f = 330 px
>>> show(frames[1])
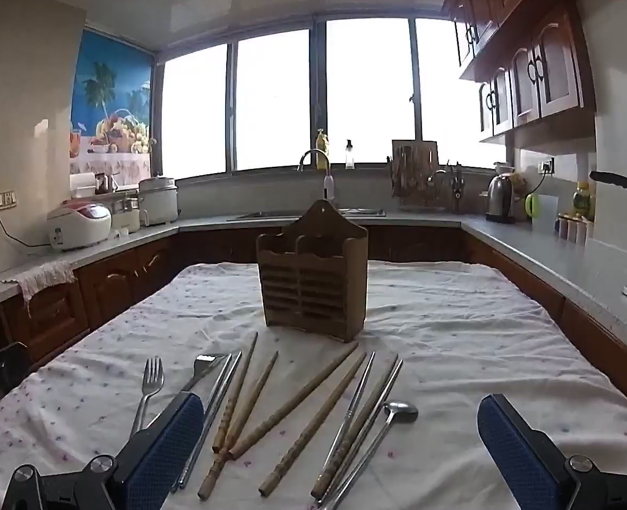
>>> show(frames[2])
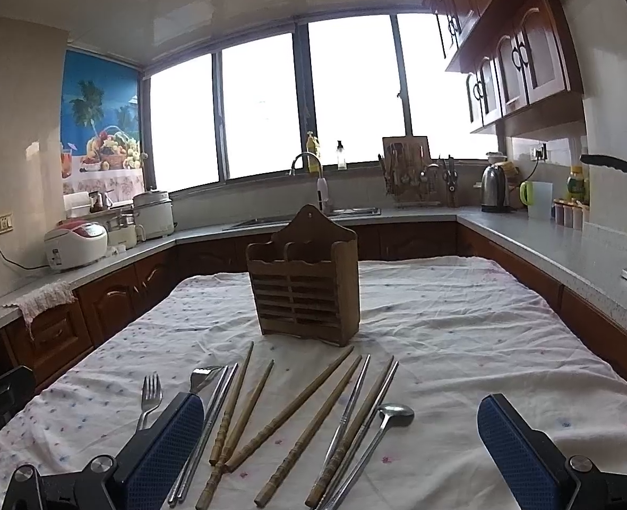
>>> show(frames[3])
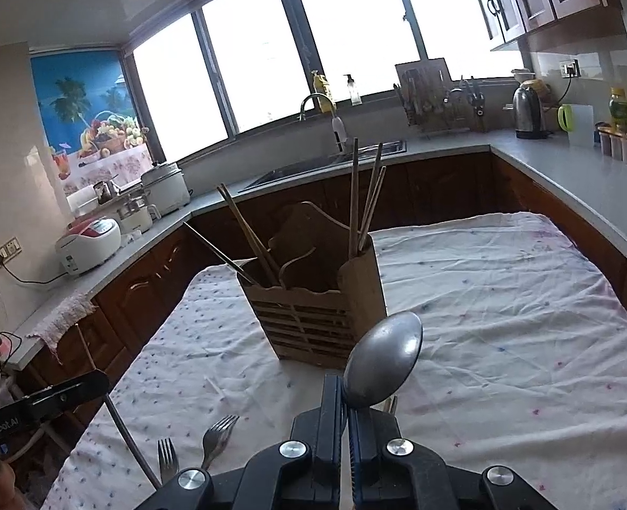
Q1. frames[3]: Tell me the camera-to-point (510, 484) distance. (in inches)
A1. I'd estimate 2.0 inches.

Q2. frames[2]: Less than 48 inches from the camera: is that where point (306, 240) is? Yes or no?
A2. Yes

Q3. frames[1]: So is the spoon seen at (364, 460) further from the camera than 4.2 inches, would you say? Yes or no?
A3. Yes

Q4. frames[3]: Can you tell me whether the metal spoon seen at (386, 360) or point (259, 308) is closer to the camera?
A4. Looks like the metal spoon seen at (386, 360).

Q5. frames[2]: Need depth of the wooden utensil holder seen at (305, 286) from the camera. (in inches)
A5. 17.3 inches from the camera.

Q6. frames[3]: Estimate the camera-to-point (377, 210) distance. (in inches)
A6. About 54.6 inches.

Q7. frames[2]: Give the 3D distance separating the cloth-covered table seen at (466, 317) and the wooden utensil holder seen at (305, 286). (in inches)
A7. They're about 9.7 inches apart.

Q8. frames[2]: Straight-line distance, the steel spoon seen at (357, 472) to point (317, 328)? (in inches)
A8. Close to 9.7 inches.

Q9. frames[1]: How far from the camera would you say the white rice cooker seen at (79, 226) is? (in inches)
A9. Roughly 48.2 inches.

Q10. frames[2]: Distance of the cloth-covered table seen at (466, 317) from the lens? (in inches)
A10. I'd estimate 17.7 inches.

